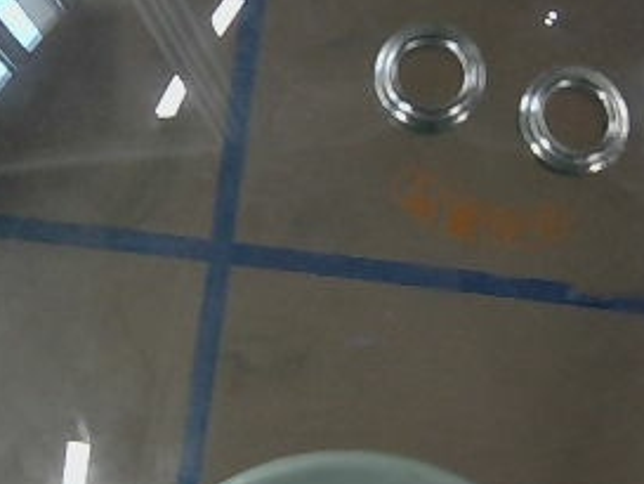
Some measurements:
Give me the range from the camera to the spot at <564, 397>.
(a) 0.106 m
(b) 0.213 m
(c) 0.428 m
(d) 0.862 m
(c) 0.428 m
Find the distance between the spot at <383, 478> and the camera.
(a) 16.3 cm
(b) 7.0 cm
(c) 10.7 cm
(a) 16.3 cm
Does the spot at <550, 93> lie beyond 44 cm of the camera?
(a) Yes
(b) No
(b) No
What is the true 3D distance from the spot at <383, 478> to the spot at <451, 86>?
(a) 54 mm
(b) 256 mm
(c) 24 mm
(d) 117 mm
(d) 117 mm
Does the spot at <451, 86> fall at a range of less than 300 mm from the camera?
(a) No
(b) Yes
(b) Yes
